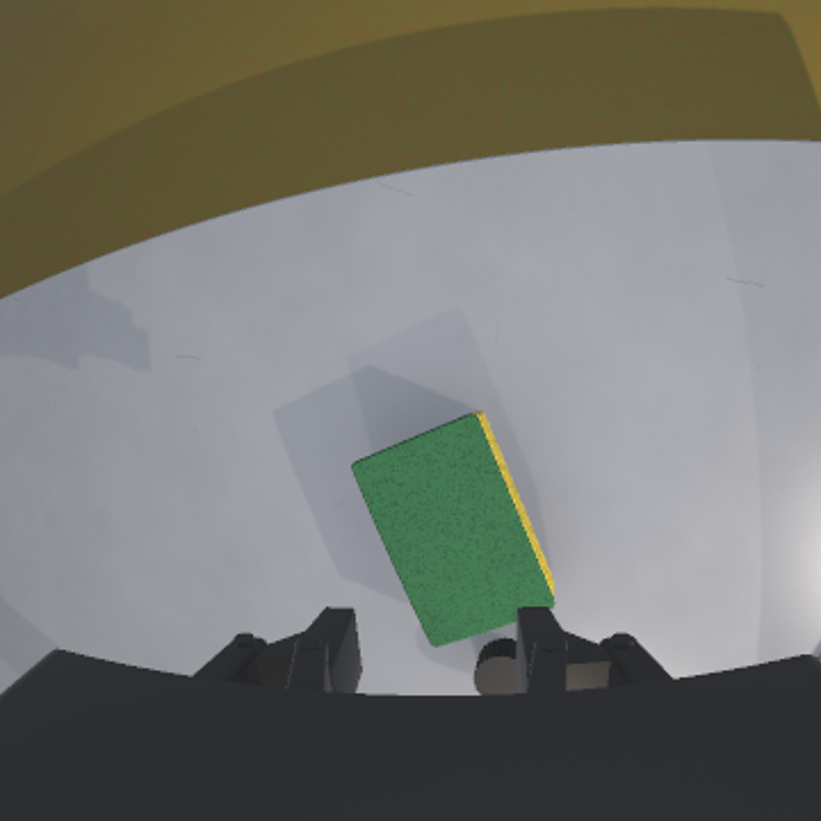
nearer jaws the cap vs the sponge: sponge
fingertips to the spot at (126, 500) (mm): 261
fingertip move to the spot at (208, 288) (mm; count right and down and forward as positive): -138, -104, +165
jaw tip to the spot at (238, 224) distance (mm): 249
